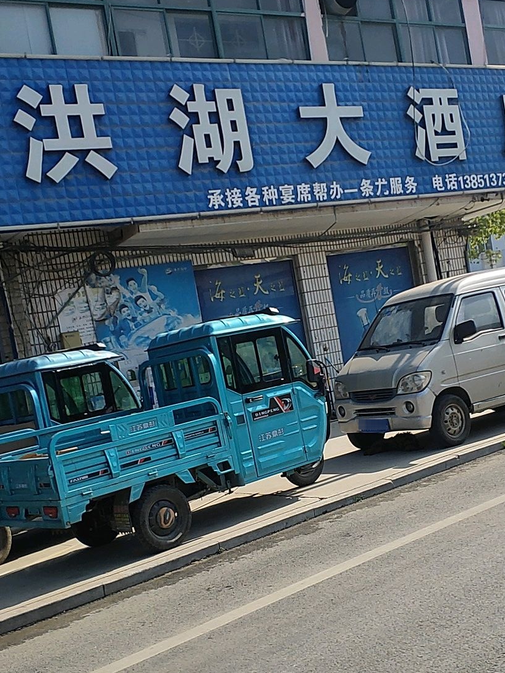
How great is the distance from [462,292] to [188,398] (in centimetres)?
450

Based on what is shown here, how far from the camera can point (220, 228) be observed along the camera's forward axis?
15259mm

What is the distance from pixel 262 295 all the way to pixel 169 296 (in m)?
2.17

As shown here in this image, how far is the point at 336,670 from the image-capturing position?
15.4 feet

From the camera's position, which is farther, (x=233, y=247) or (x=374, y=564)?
(x=233, y=247)

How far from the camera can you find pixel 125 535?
31.6 ft

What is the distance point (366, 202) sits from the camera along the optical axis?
643 inches

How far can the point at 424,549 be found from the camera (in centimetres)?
692

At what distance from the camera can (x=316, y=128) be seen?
16.0 metres

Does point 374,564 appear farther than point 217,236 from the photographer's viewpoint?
No

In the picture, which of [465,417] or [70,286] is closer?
[465,417]

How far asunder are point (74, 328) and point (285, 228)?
439 cm

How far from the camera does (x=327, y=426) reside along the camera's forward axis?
1027cm

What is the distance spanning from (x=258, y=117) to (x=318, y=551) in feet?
31.5

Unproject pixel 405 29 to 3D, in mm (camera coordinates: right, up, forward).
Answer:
(3128, 6260, 18497)

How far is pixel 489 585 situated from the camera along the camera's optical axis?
5.65 m

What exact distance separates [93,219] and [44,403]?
16.0ft

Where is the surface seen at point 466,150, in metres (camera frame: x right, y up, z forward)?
(4.20, 3.65, 17.65)

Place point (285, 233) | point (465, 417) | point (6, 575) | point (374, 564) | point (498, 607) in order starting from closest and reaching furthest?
point (498, 607)
point (374, 564)
point (6, 575)
point (465, 417)
point (285, 233)

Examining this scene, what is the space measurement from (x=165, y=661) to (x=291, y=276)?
13.1m

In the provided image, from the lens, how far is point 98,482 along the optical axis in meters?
7.95

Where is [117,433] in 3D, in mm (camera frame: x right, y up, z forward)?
(-1230, -881, 8182)

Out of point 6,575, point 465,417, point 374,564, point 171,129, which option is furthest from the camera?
point 171,129
